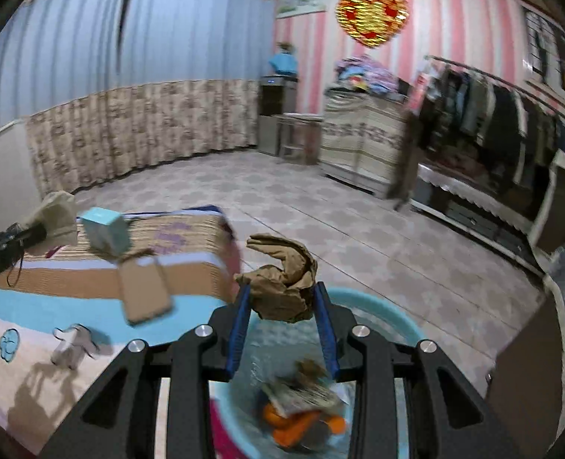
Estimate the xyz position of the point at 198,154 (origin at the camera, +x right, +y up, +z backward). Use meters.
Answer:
(-1.067, 0.945, -2.666)

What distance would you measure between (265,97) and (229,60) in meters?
0.678

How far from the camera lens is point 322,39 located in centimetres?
196.0

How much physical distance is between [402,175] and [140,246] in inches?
82.07

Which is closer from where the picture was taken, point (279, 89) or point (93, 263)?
point (93, 263)

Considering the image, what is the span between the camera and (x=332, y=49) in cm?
196.1

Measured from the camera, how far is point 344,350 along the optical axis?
0.067 m

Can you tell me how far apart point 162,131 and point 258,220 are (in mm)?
1687

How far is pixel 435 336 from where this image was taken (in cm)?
73.7

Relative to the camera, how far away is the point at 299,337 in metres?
0.331

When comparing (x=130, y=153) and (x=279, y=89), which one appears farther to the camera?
(x=279, y=89)

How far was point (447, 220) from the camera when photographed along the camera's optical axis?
1.526 m

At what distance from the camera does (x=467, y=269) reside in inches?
43.56

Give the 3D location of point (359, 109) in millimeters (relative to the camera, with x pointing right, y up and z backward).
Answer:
(648, 1001, -1660)

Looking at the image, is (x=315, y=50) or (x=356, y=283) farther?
(x=315, y=50)

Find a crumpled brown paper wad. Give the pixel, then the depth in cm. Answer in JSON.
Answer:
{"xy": [281, 282], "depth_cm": 11.2}

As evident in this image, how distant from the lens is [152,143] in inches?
82.14

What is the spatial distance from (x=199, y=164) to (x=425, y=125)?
2291mm
